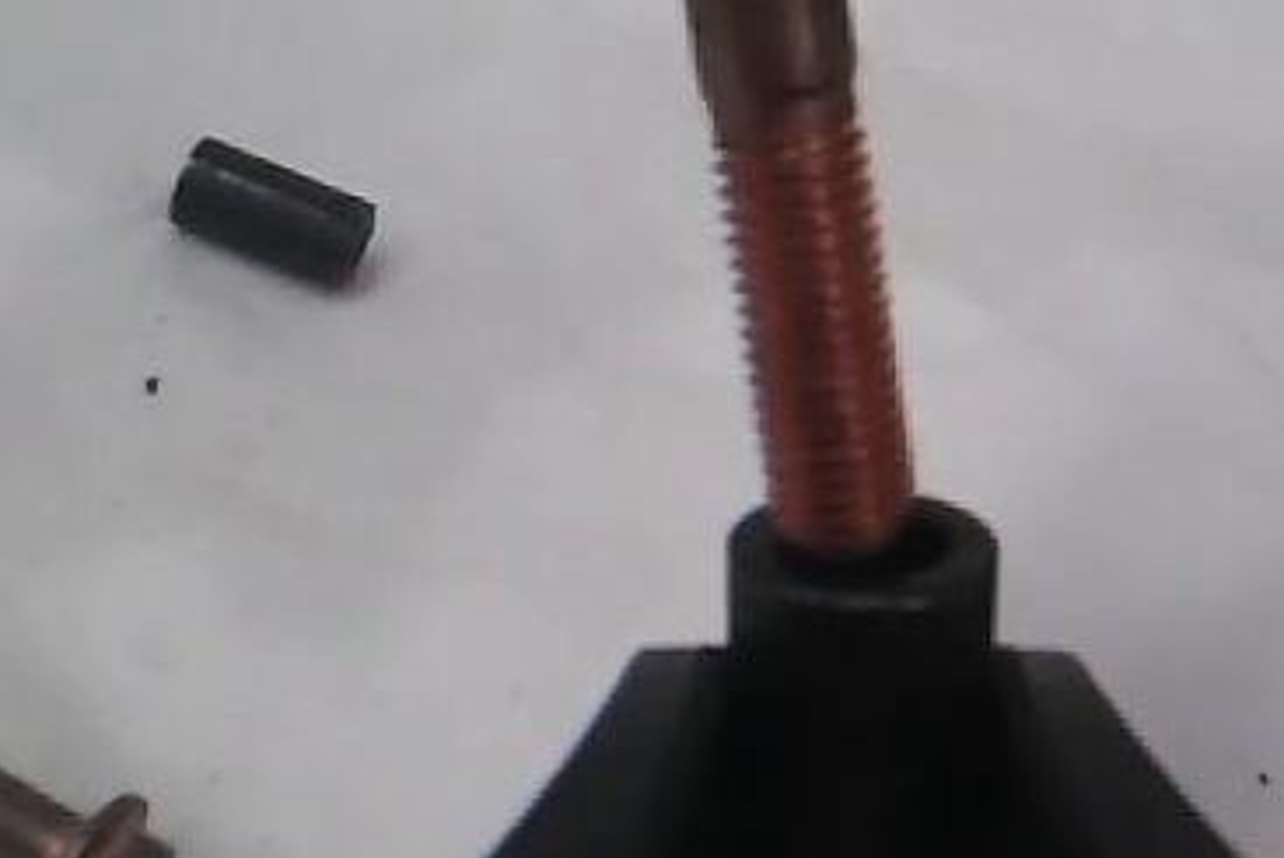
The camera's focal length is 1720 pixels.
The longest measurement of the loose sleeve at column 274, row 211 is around 3.6 centimetres.
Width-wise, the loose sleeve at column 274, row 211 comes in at 1.9 centimetres.
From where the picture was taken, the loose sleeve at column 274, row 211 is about 32.7 centimetres away.
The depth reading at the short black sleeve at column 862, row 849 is 10.5 centimetres.
